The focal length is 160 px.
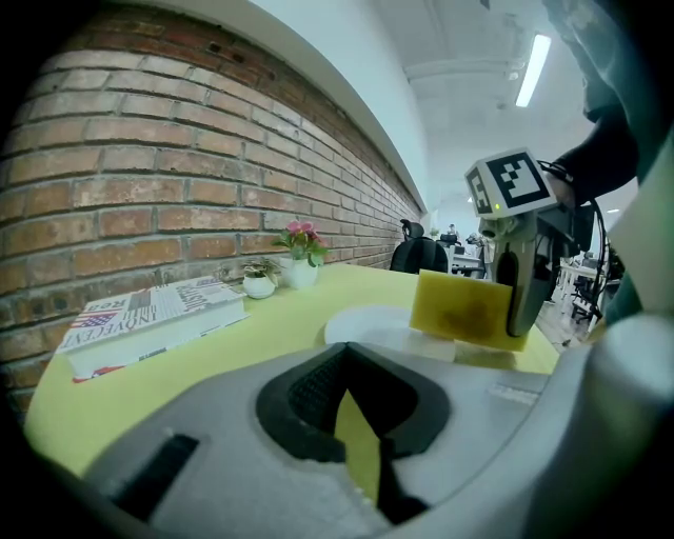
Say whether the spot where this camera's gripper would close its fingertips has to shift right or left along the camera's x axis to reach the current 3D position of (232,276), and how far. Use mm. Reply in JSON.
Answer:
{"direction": "left", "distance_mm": 265}

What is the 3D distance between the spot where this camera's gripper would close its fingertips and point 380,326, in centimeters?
10.9

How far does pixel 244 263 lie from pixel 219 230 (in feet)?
0.332

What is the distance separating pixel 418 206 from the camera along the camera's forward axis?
2.351 m

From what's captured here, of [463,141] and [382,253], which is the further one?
[463,141]

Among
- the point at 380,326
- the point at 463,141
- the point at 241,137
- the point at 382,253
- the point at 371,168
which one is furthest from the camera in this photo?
the point at 463,141

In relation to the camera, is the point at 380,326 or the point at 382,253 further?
the point at 382,253

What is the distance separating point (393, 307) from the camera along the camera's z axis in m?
0.246

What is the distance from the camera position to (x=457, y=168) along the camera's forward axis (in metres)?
2.203

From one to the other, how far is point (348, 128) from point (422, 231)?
3.592 feet

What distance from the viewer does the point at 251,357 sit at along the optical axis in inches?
5.42

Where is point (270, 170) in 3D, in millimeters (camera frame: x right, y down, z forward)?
(-190, -264, 372)

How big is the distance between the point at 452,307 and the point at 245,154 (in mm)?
509

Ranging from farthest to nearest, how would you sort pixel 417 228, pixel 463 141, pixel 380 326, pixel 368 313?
pixel 463 141, pixel 417 228, pixel 368 313, pixel 380 326

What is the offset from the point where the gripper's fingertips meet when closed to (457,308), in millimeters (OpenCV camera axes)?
(127, -5, 45)

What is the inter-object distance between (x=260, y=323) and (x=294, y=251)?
16.5cm

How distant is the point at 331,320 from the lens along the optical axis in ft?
0.658

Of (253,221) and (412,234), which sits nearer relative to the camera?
(253,221)

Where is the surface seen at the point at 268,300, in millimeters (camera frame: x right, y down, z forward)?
(-134, 63, 276)

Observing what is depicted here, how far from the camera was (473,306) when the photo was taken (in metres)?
0.146

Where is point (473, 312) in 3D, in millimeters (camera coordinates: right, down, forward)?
(151, 52, 146)

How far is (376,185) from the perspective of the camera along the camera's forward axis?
945mm

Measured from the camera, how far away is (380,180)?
98.7 cm

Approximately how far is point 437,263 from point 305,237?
2.324 feet

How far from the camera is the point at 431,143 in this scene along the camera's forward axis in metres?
2.269

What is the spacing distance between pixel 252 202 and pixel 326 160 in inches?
14.19

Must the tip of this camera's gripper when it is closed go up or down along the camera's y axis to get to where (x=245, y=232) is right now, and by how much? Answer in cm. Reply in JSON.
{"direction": "up", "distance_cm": 13.9}
